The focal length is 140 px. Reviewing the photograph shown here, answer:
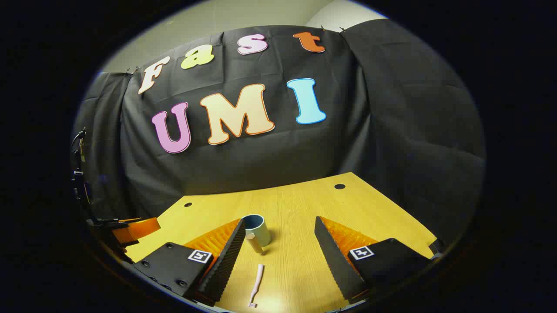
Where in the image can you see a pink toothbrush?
(257, 284)

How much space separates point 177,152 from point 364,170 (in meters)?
1.134

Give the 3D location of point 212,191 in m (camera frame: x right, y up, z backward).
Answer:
(-0.399, -0.213, -0.756)

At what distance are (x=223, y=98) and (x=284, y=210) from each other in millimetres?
687

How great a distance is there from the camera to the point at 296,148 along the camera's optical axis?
2.373 ft

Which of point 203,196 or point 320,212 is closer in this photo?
point 320,212

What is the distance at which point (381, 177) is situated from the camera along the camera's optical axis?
71.3 cm

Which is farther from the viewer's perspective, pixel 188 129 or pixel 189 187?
pixel 189 187

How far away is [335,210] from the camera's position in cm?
44.0

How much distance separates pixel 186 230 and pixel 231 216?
0.219m

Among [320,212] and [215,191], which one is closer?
[320,212]

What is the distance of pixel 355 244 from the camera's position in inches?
3.16

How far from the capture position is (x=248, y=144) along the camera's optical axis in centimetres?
70.6

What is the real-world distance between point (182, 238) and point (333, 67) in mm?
1237

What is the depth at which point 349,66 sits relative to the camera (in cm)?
61.3

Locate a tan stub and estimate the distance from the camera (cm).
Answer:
(254,242), 27.0 cm

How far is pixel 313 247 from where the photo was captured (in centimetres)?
30.0

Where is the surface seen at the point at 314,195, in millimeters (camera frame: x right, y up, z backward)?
(157, -176, -585)

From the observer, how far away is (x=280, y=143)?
71.5 cm
